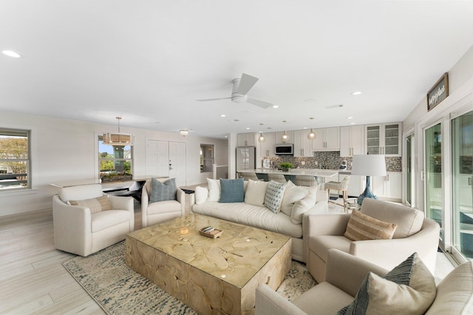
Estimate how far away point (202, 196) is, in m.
3.545
